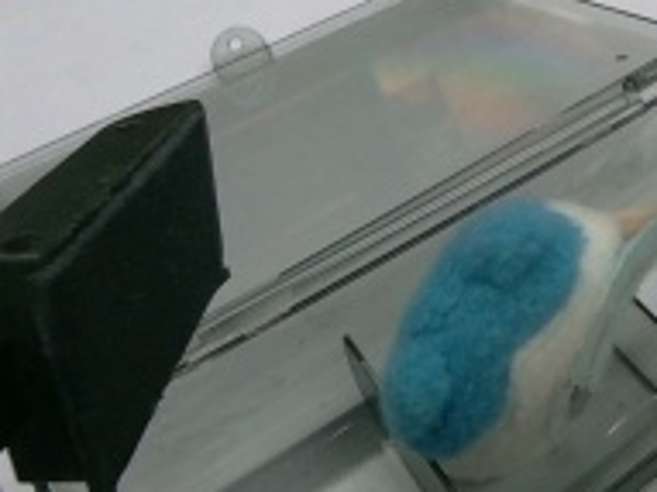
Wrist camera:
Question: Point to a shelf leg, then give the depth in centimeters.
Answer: I don't see a shelf leg.

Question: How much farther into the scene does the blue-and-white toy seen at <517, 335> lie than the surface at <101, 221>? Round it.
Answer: 6 cm.

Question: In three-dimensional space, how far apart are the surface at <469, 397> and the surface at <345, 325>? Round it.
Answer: 4 cm.

